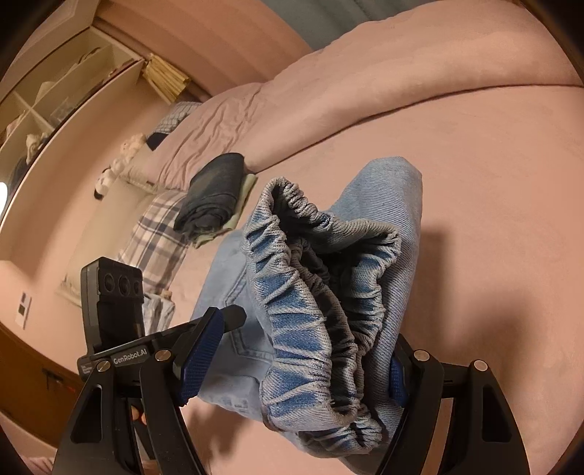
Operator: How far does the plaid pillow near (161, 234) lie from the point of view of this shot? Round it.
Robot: Approx. 66 cm
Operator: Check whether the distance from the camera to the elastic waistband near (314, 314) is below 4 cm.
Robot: No
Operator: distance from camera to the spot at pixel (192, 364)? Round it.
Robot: Approx. 7 cm
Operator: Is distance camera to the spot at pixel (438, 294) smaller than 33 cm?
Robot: Yes
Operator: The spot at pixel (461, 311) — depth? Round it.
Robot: Approx. 13 cm
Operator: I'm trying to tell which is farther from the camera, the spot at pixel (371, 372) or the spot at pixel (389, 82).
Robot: The spot at pixel (389, 82)
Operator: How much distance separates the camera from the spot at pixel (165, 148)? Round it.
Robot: Approx. 82 cm
